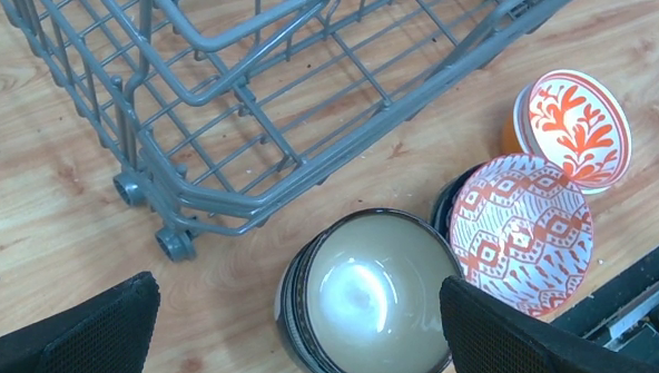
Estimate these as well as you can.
Please compare the surface at (549, 345) and the surface at (23, 167) and say which is nearer to the camera.

surface at (549, 345)

I need the actual distance from the surface at (620, 139) to the surface at (549, 345), not the on-screen one. Use cm.

44.6

The surface at (620, 139) vs the surface at (111, 183), which is nearer the lens?

surface at (111, 183)

Give the 3D distance separating the surface at (23, 167) and the surface at (405, 366). Use cm.

31.0

If I'm looking through this camera, how far away is the surface at (405, 366)? Use cm.

29.7

